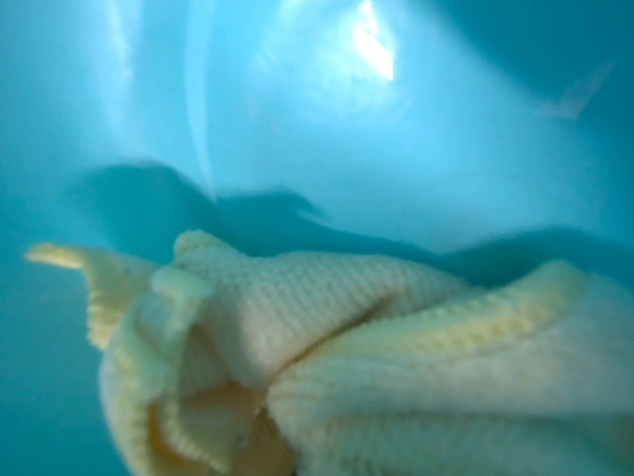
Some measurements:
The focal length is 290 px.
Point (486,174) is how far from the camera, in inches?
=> That's 2.5in.
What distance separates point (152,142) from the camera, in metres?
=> Estimated at 0.082m.
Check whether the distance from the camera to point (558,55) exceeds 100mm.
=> no
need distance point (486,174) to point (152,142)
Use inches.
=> roughly 3.4in
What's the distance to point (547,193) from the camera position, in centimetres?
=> It's about 6.4cm away.
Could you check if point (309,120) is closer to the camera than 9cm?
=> yes
